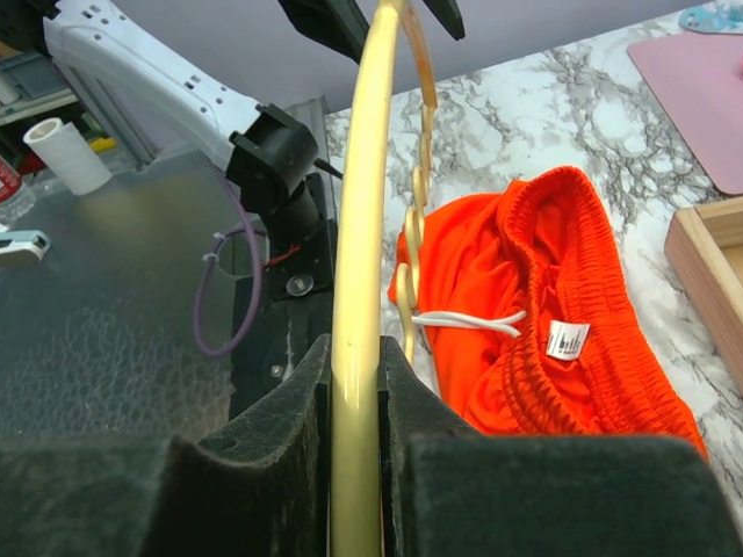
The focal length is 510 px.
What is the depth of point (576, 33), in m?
0.745
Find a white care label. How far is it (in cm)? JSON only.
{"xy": [567, 333], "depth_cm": 37.2}
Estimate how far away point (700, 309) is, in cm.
41.0
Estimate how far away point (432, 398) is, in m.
0.094
